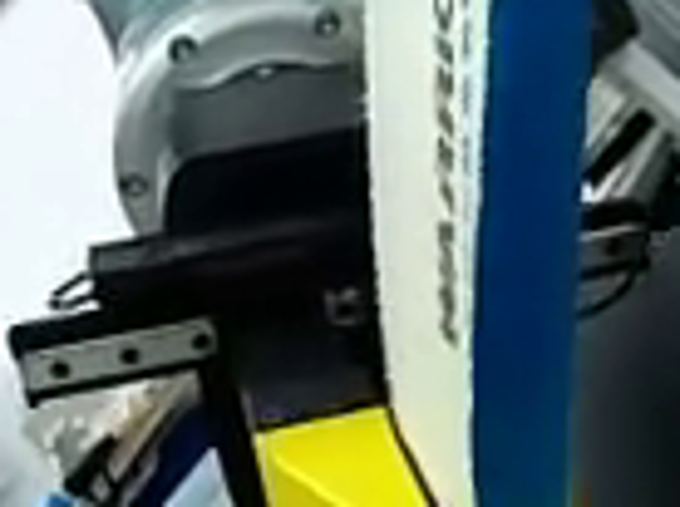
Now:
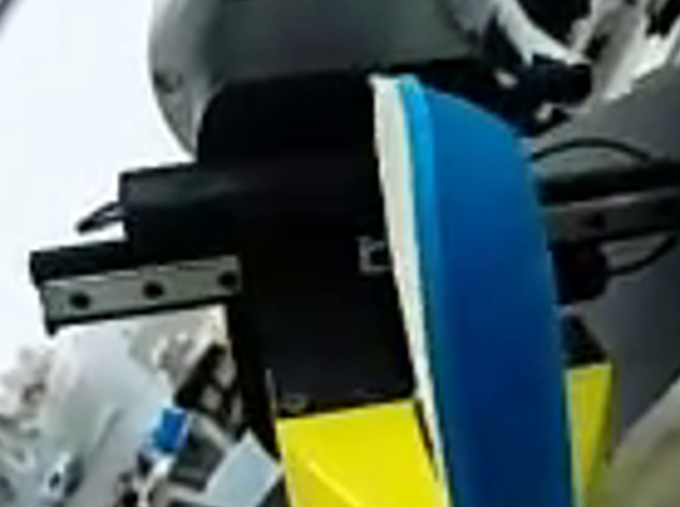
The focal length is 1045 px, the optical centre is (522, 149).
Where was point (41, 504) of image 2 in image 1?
out of view
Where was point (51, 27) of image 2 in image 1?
out of view
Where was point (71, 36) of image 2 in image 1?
[5, 113]
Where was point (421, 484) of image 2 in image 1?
moved
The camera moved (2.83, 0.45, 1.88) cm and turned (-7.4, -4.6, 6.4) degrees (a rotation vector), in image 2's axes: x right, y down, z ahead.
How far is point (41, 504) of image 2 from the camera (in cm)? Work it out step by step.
Same point in image 1: out of view, so can't triangulate
Depth ≈ 393.5 cm
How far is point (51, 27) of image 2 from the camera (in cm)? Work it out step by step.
Same point in image 1: out of view, so can't triangulate
Depth ≈ 413.1 cm
